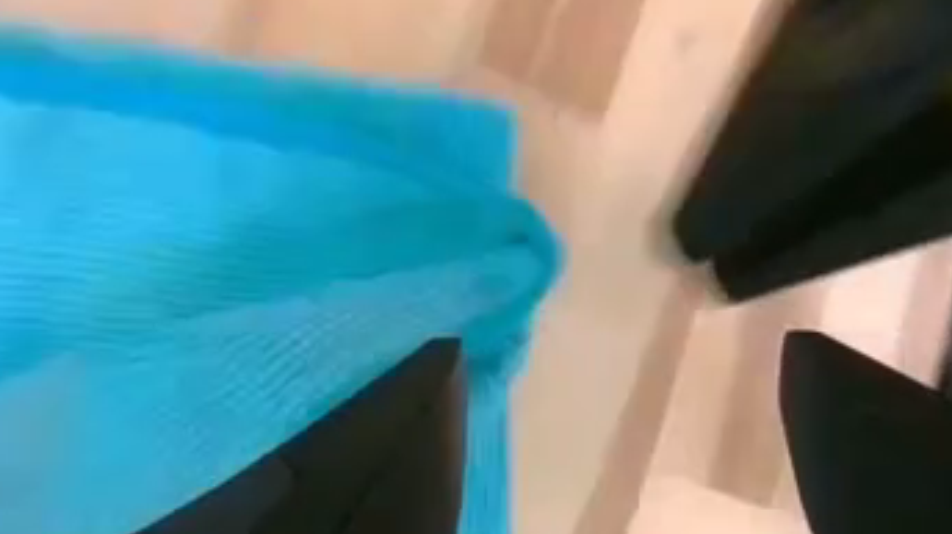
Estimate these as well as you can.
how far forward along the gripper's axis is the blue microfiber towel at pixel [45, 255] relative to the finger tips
The remaining forward travel before the fingers are even with the blue microfiber towel at pixel [45, 255] is 0.054 m.
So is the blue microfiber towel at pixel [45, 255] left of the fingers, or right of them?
To grasp the blue microfiber towel at pixel [45, 255], the jaws have to slide left.
